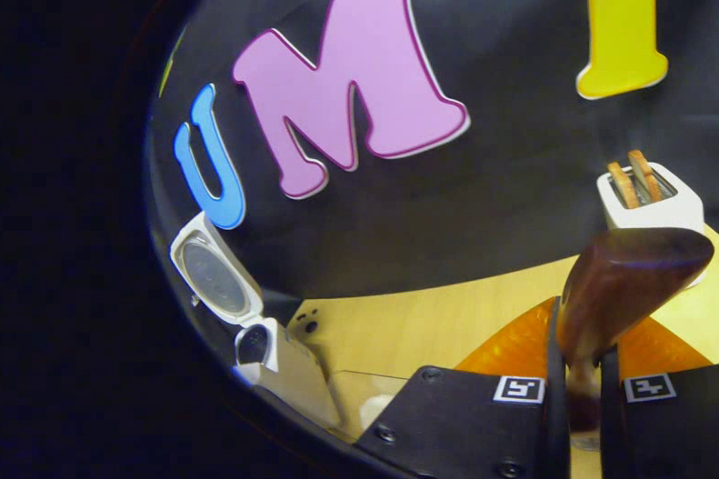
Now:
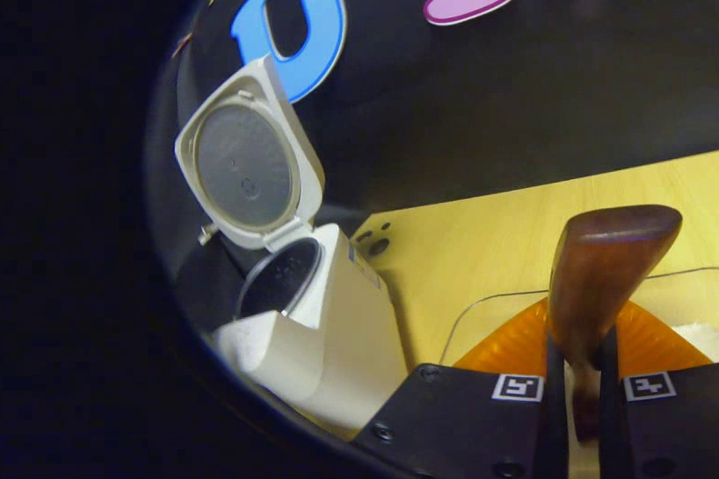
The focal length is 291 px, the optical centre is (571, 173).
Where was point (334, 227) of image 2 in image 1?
[273, 320]
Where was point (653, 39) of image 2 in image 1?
[440, 191]
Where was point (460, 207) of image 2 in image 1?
[360, 303]
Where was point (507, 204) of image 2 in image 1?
[386, 305]
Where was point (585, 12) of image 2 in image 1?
[380, 181]
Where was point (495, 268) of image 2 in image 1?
[374, 353]
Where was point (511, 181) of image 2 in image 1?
[386, 287]
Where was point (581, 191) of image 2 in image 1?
[432, 298]
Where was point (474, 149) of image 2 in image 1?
[352, 268]
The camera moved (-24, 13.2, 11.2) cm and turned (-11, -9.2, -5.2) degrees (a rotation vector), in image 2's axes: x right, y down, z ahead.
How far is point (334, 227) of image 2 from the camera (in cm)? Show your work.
Same point in image 1: (273, 320)
Lens distortion: too large to triangulate
Depth: about 26.1 cm
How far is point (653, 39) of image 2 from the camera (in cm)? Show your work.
Same point in image 1: (440, 191)
Lens distortion: too large to triangulate
Depth: about 33.6 cm
